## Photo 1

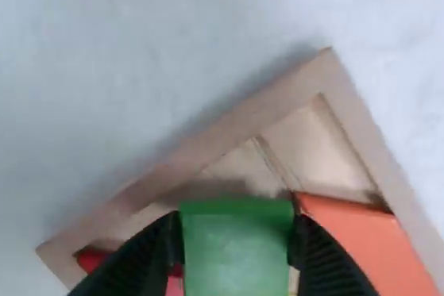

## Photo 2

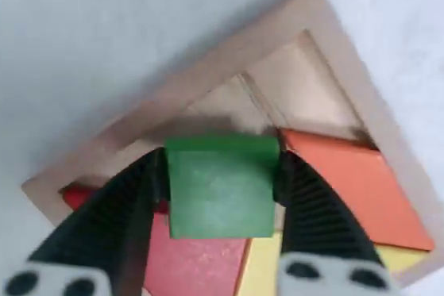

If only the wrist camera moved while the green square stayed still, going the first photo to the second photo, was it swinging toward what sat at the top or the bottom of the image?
the bottom

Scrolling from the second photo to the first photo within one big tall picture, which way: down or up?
up

